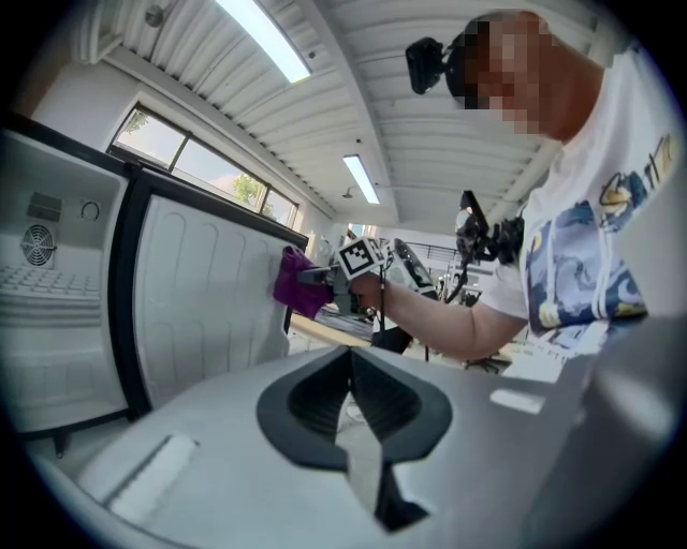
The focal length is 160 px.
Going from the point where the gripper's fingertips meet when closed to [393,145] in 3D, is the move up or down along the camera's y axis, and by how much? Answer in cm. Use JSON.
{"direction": "up", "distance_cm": 157.1}

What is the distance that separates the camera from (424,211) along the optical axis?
3.09 m

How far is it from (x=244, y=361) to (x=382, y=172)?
2.40 m

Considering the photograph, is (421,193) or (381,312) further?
(421,193)

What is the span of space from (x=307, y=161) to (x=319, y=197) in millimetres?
1243

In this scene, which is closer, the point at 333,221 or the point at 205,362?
the point at 205,362

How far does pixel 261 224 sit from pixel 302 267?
12.8 centimetres

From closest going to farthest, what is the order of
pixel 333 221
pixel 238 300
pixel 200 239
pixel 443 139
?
pixel 200 239, pixel 238 300, pixel 443 139, pixel 333 221

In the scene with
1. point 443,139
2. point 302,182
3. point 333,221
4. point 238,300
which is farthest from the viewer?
point 333,221

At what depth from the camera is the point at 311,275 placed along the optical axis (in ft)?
1.13

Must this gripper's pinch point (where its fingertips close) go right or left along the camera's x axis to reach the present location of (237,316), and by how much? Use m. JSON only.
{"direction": "left", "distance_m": 0.232}

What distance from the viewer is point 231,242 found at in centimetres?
26.1

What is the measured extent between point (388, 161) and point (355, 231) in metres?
2.30

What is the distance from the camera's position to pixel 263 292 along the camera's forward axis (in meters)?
0.34

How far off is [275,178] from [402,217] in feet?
9.31

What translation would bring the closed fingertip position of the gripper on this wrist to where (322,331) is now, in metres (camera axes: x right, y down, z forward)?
(-0.161, 0.345, 0.890)

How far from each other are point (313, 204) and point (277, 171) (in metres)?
1.21

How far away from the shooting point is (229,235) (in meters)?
0.26

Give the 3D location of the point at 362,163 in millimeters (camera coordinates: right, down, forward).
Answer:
(188, -1259, 1696)

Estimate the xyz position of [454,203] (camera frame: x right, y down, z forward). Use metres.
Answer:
(1.924, -1.197, 2.445)

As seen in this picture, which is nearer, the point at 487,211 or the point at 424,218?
the point at 487,211

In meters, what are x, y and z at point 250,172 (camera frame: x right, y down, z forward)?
(-1.649, -1.701, 2.304)

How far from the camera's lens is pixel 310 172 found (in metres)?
2.62

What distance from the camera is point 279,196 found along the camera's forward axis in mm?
3049

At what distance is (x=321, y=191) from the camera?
10.881ft

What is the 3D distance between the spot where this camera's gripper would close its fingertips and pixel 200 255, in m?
0.28

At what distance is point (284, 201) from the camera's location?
10.511 feet
